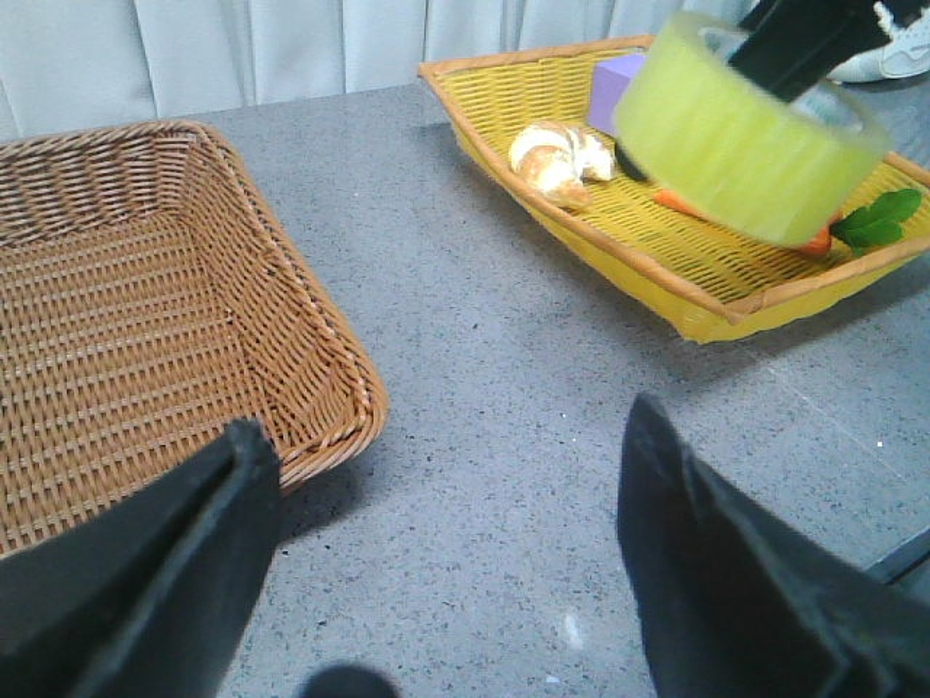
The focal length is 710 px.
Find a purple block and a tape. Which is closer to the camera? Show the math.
Purple block: pixel (612, 76), depth ≈ 65.3 cm
Tape: pixel (770, 166), depth ≈ 28.2 cm
Depths: 28.2 < 65.3
Closer to the camera: tape
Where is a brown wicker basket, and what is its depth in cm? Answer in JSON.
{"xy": [166, 313], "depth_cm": 44.5}
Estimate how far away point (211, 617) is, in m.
0.086
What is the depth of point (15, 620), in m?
0.061
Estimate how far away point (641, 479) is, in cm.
10.2
